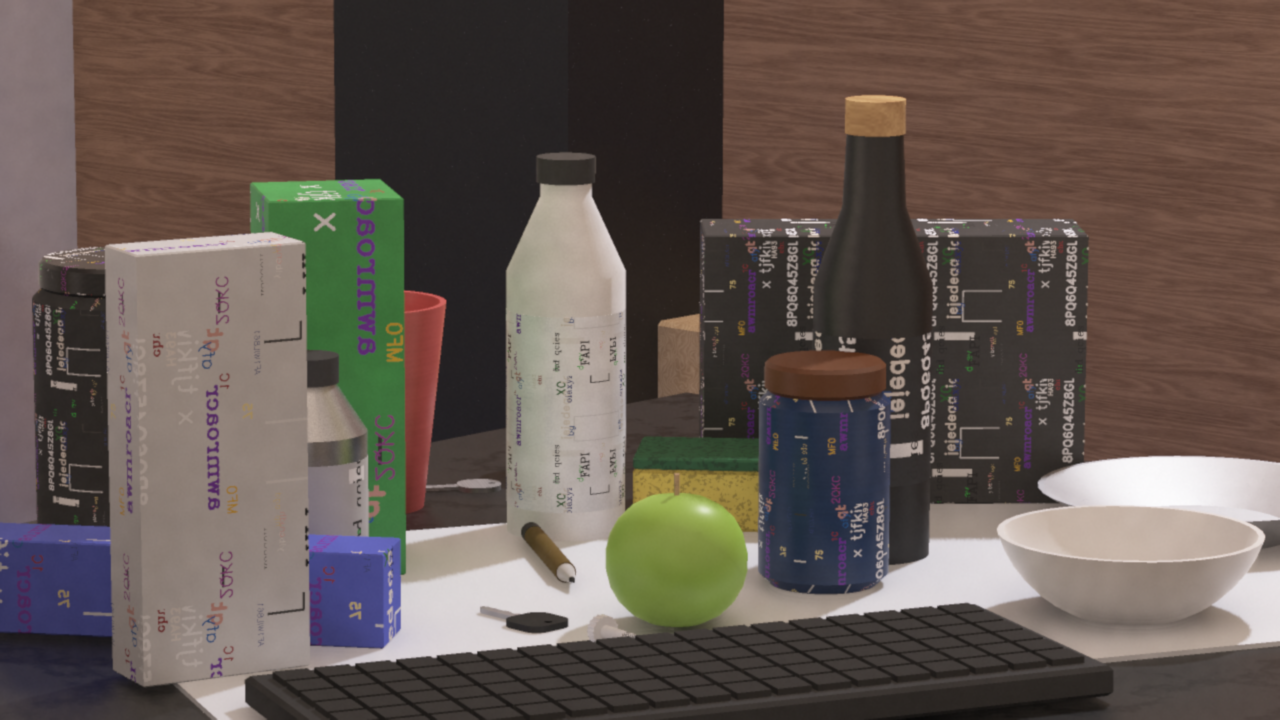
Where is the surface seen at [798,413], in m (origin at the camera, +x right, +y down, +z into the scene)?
(0.076, 0.026, 2.045)

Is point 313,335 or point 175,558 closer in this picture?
point 175,558

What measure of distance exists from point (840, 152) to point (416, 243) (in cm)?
132.2

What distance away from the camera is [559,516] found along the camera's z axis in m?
2.17

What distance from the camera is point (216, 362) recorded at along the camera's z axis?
6.150ft

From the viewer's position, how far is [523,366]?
2.17 m

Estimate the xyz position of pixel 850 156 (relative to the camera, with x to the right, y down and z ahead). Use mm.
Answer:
(105, -101, 2111)

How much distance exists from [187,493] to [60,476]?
291mm

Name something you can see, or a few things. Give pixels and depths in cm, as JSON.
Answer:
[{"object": "key", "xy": [470, 486], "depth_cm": 231.1}, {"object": "plate", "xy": [1176, 487], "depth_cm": 226.4}]

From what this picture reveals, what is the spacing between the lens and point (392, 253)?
2072 millimetres

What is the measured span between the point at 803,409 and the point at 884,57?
3066mm

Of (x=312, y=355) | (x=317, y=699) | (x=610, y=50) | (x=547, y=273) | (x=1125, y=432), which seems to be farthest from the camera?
(x=1125, y=432)

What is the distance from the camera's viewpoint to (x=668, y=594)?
6.456 feet

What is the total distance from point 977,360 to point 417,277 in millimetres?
1698

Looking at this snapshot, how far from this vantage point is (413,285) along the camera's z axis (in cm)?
391.5

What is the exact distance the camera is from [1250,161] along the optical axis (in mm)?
4767

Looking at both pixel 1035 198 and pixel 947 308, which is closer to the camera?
pixel 947 308

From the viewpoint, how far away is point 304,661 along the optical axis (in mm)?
1920
